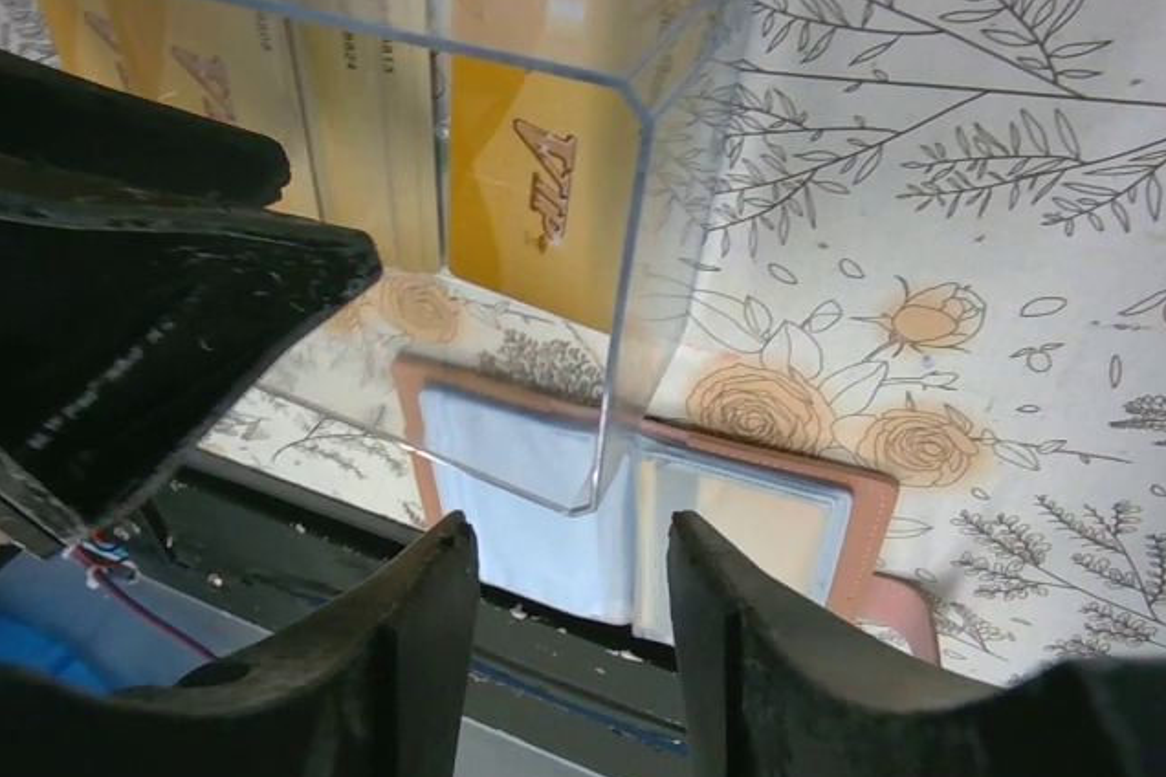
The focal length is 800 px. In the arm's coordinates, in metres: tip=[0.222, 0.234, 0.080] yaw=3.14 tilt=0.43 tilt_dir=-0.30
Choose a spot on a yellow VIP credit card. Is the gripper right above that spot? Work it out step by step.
Yellow VIP credit card: pixel (209, 50)
Spot straight below the gripper: (697, 311)
Gap right in the image ≈ -0.132 m
Gap up in the image ≈ 0.050 m
Image right, in the arm's axes = (cos(yaw), sin(yaw)) = (cos(3.14), sin(3.14)) = (-1.000, 0.002)
Image up, in the arm's axes = (-sin(yaw), cos(yaw)) = (-0.002, -1.000)
Move = gap right × image right + gap up × image up = -0.132 × (-1.000, 0.002) + 0.050 × (-0.002, -1.000) = (0.132, -0.050) m
Goal = tip + move = (0.222, 0.234) + (0.132, -0.050) = (0.354, 0.184) m
Length of the move = √(0.132² + (-0.050)²) = 0.141 m
Lined up (within 0.02 m)? 0.141 ≥ 0.02, so no
